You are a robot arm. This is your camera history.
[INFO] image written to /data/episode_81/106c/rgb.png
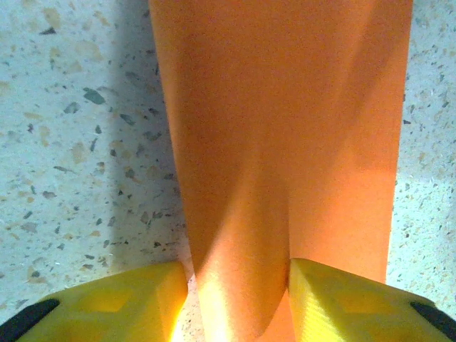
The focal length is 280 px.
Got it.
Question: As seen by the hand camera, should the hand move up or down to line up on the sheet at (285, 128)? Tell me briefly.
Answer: Up from the camera's view.

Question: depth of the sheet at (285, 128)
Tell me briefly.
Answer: Roughly 8.7 cm from the viewpoint.

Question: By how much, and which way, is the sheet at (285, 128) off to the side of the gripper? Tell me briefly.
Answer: Maybe 1.6 cm to the right.

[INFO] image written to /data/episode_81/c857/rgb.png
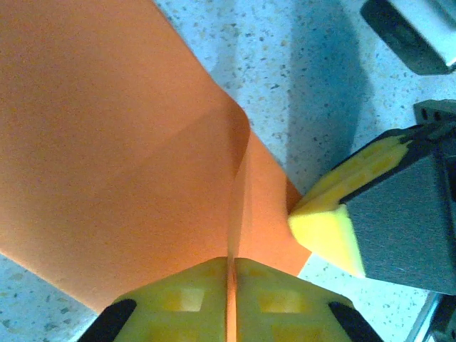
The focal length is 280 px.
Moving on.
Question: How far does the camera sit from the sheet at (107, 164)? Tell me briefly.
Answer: About 9.8 cm.

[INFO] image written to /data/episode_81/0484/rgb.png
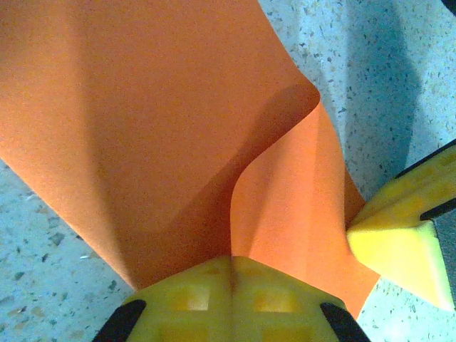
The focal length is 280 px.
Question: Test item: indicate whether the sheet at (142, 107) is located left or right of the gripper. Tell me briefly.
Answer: Left for the sheet at (142, 107).

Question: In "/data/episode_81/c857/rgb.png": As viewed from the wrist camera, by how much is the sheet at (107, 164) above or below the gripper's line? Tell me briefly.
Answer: 3.0 cm up relative to the gripper axis.

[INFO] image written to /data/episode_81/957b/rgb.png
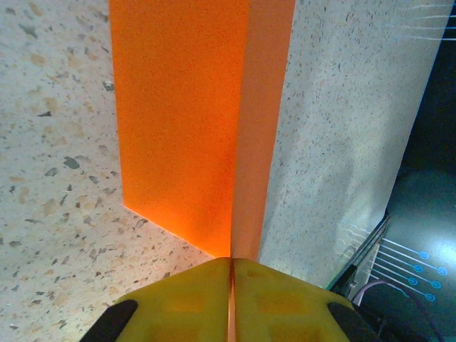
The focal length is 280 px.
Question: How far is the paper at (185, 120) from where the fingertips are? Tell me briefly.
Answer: The gap is 5.2 cm.

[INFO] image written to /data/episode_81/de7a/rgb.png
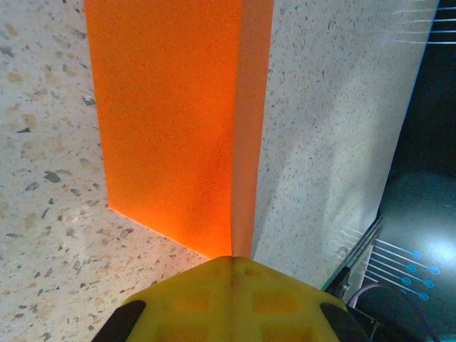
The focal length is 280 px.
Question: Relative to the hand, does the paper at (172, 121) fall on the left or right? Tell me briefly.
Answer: Easy: left.

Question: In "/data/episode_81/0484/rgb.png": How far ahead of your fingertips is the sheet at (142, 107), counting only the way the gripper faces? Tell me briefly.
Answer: 1.3 cm from the fingertips.

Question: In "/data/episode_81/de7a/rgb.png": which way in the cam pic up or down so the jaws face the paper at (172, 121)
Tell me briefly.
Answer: Go up.

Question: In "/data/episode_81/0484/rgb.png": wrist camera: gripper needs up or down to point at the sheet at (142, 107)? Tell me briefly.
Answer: Up from the camera's view.

